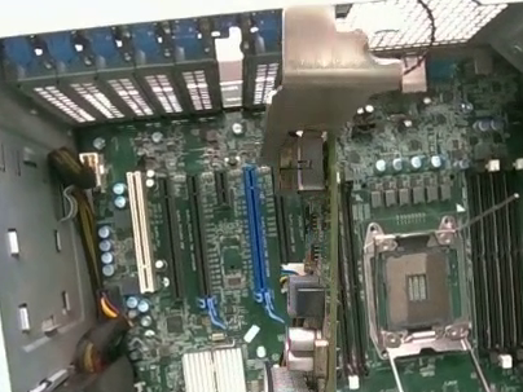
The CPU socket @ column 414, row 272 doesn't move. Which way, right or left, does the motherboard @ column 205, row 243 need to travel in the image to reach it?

right

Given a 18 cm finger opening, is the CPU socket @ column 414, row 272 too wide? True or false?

false

